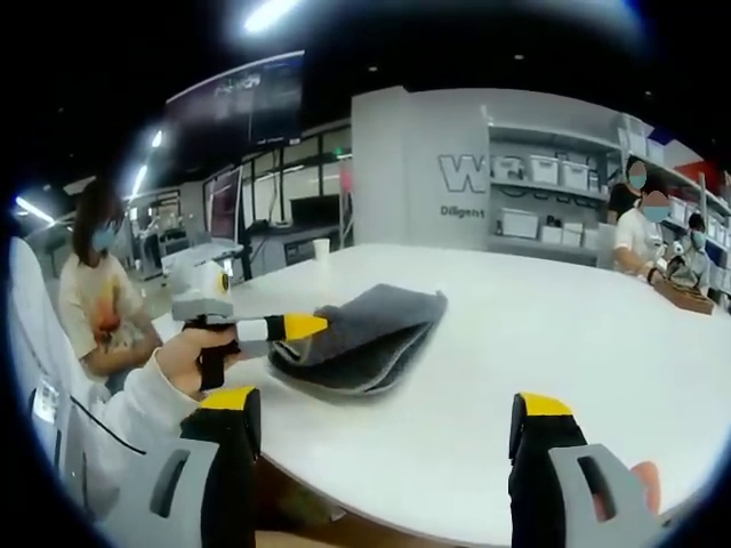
In three-dimensional space, how far apart are the spot at pixel 403,226 and the spot at pixel 369,215? (Unit: centimeters) -> 46.3
Which lies at the greater depth: the spot at pixel 419,348 or the spot at pixel 398,248? -> spot at pixel 398,248
I want to know how far the spot at pixel 260,349 is from the camera. (Unit: centimeters) -> 22.2
